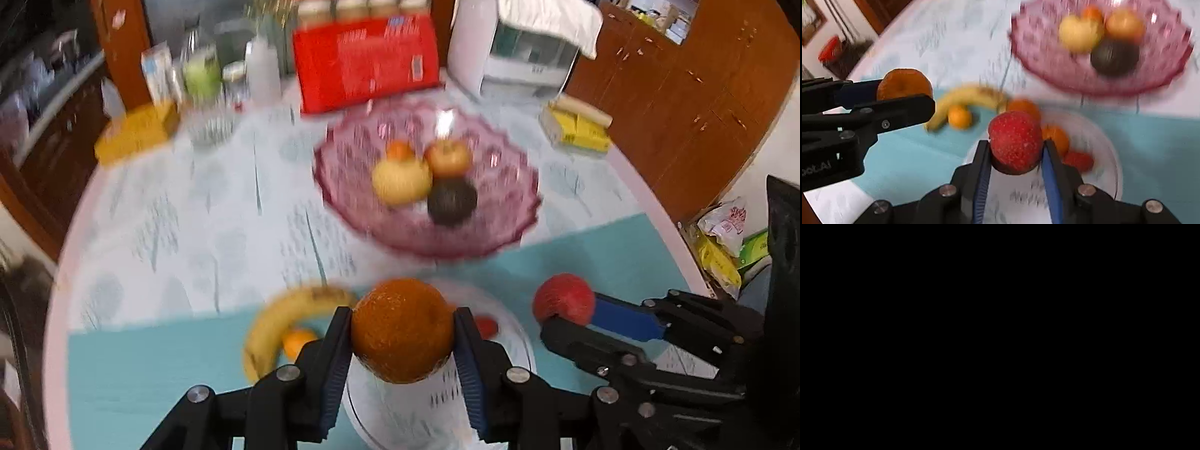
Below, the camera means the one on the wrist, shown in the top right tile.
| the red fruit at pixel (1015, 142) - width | 0.03 m |
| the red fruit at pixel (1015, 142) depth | 0.11 m |
